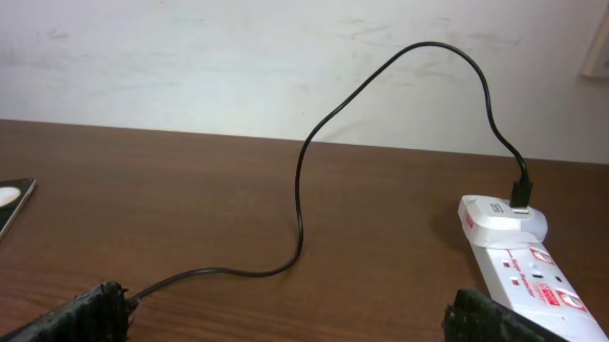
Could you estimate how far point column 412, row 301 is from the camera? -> about 313 millimeters
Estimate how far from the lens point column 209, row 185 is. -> about 485 millimeters
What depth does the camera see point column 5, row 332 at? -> about 266 millimeters
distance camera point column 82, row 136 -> about 626 millimeters
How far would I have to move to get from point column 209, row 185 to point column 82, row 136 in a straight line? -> about 328 millimeters
